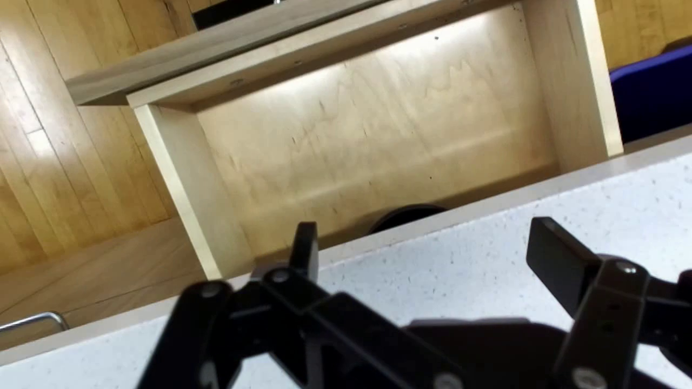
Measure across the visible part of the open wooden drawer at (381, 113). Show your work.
True span ≈ 36.5 cm
Edge pixels: (166, 181), (601, 45)
Apparent span = √((601 - 166)² + (181 - 45)²) = 456 px
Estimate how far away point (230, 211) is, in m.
0.421
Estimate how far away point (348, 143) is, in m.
0.413
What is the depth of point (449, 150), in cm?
41.1
